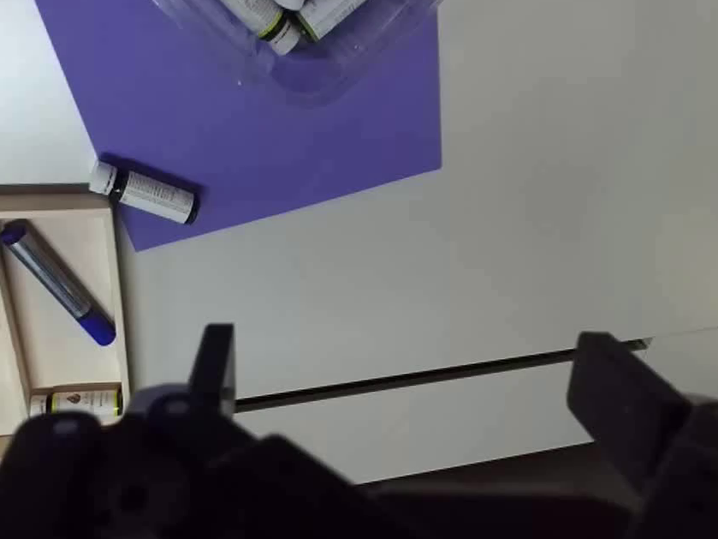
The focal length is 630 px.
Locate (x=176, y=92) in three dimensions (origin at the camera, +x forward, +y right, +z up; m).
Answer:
(0.429, -0.127, 0.123)

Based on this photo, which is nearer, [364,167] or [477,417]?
[364,167]

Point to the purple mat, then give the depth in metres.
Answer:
(269, 156), 0.477 metres

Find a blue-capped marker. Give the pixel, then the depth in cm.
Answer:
[56,280], 47.0 cm

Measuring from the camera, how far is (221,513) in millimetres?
93

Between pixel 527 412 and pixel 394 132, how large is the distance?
1.398ft

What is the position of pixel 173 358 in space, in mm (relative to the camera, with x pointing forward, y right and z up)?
(566, -172, -83)

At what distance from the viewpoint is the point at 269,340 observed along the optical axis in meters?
0.587

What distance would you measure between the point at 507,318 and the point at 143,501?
23.07 inches

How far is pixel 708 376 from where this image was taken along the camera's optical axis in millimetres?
836

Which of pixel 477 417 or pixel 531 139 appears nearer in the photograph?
pixel 531 139

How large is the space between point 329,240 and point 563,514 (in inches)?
17.84

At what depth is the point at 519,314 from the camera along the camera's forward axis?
66.7 centimetres

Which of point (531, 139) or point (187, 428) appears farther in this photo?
point (531, 139)

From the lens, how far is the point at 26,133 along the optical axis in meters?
0.414

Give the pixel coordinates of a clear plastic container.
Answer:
(320,79)

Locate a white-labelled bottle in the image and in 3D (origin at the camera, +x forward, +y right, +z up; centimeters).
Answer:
(157, 196), at (44.4, -14.7, 5.3)

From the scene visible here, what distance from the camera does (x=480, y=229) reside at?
58.3 cm

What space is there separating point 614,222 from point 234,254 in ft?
1.191

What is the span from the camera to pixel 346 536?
0.254 ft

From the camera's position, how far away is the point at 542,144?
1.803 ft
